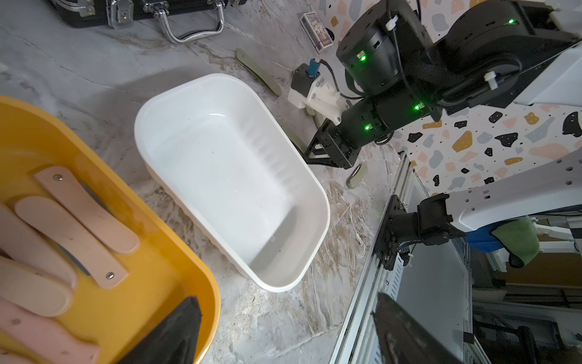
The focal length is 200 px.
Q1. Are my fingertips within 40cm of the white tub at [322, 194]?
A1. Yep

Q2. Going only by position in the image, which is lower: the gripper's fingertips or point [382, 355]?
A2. Point [382, 355] is lower in the image.

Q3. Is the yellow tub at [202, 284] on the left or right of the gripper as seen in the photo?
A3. That's left.

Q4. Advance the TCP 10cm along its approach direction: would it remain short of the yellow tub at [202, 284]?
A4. Nope

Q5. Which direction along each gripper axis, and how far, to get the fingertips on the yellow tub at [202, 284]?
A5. You'd move 8.2cm to the left, 7.7cm down and 7.5cm forward.

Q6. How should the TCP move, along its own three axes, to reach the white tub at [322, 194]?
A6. The hand-frame displacement from the fingertips to the white tub at [322, 194] is 5.2cm to the right, 5.8cm down and 20.9cm forward.

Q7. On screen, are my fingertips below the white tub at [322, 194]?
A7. Yep.

